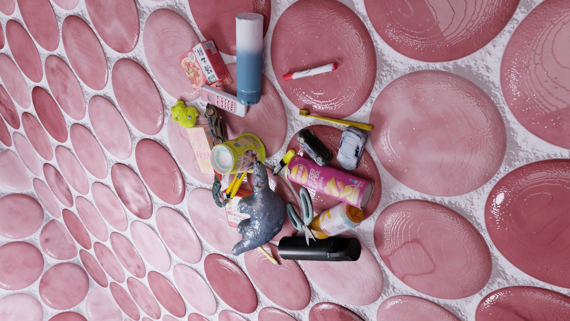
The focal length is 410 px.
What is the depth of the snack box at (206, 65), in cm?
110.0
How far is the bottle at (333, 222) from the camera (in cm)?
104.8
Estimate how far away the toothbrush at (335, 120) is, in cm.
93.8
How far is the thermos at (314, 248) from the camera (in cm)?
111.5
